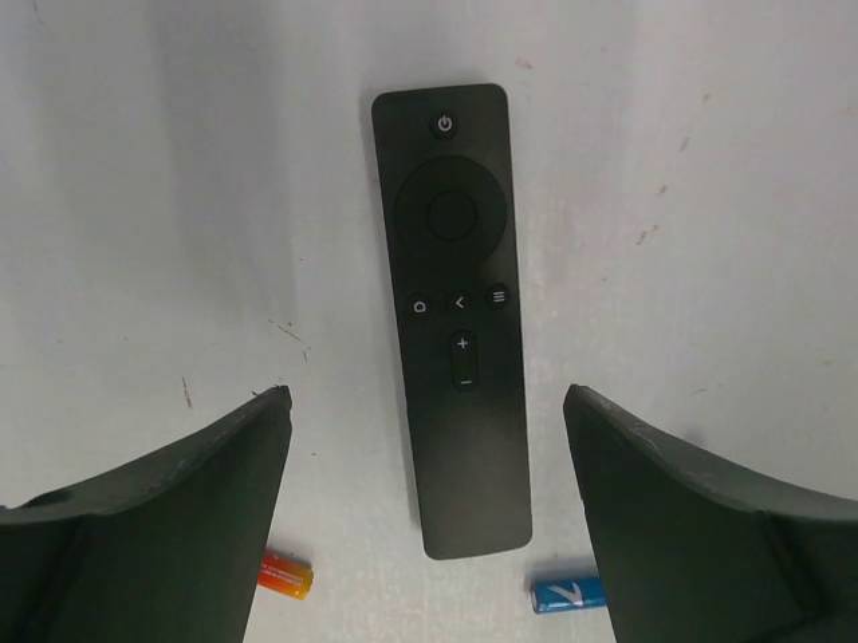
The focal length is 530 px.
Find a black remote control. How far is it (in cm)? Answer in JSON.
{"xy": [443, 139], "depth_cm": 14.5}
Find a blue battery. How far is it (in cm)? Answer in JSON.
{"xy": [582, 592], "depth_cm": 19.6}
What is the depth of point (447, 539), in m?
0.18
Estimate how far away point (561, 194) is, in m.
0.17
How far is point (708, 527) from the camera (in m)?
0.07
